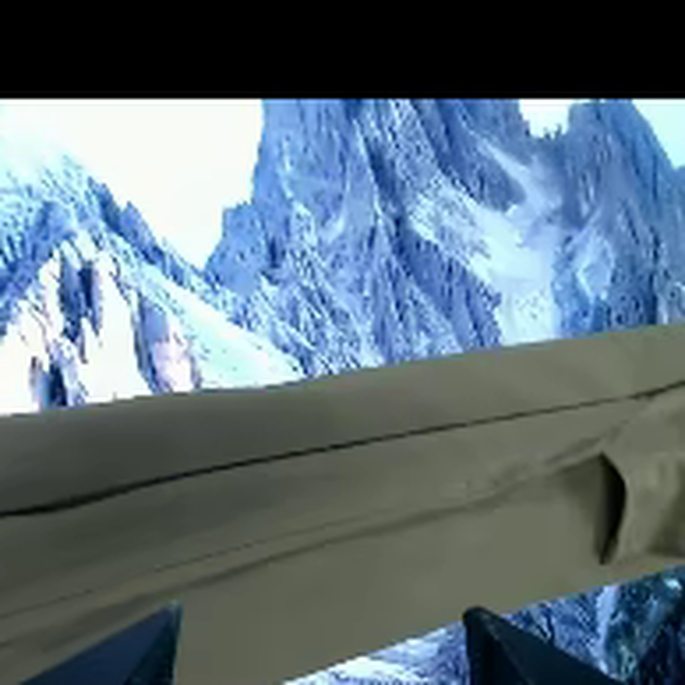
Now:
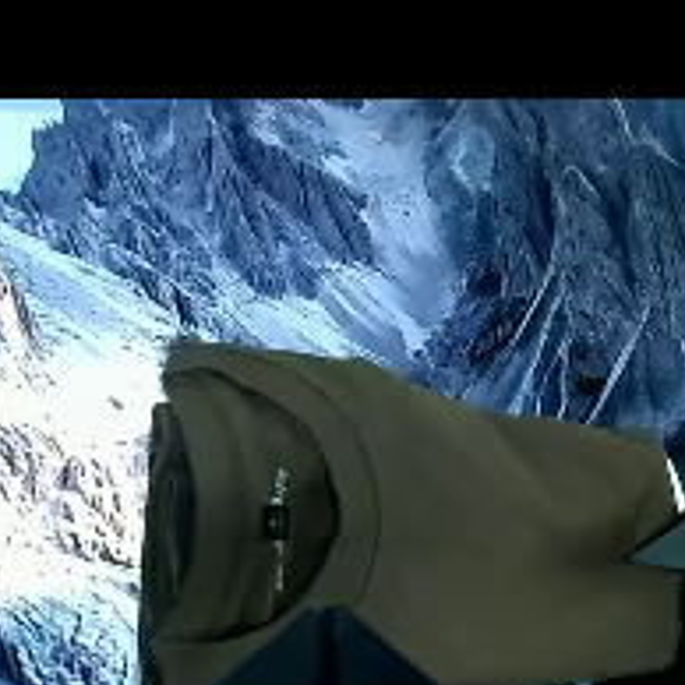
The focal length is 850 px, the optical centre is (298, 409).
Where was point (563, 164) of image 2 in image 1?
[671, 280]
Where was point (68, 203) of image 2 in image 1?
[246, 278]
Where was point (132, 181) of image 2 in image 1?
[303, 263]
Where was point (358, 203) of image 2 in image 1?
[493, 301]
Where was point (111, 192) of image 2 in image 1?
[283, 271]
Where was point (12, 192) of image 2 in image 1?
[200, 264]
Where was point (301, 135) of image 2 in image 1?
[453, 232]
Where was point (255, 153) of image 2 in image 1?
[412, 246]
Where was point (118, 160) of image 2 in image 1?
[293, 242]
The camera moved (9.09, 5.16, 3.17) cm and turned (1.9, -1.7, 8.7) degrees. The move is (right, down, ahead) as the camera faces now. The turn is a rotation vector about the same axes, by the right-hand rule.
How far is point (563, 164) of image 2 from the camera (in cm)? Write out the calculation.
Same point in image 1: (671, 280)
Lens distortion: small
Corrected for the turn = (671, 280) rotated by (-1.9, 1.7, -8.7) degrees = (677, 250)
Disparity in x = 677 - 563 = 114 px
Pixels from centre = 677 - 298 = 379 px
Depth = (focal length * move right - pixels from centre * move ahead) / disparity = (850 * 9.09 - 379 * 3.17) / 114 = (7726.5 - 1201.43) / 114 = 6525.07 / 114 = 57.2 cm
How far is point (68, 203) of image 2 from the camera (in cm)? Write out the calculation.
Same point in image 1: (246, 278)
Lens distortion: small
Corrected for the turn = (246, 278) rotated by (-1.9, 1.7, -8.7) degrees = (254, 314)
Disparity in x = 254 - 68 = 186 px
Pixels from centre = 254 - 298 = -44 px
Depth = (focal length * move right - pixels from centre * move ahead) / disparity = (850 * 9.09 - (-44) * 3.17) / 186 = (7726.5 - (-139.48)) / 186 = 7865.98 / 186 = 42.3 cm
